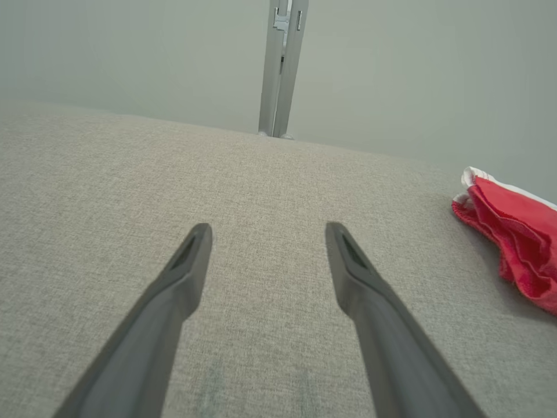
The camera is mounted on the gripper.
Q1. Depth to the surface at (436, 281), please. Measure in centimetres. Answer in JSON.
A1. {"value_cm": 22.0}

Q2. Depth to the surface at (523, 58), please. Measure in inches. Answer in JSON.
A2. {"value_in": 23.9}

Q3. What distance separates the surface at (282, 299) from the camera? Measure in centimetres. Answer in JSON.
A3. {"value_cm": 18.7}

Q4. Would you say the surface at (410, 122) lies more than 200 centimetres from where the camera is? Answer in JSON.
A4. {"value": false}

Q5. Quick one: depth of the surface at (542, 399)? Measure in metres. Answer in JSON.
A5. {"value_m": 0.165}

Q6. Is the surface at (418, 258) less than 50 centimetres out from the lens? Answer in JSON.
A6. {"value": true}

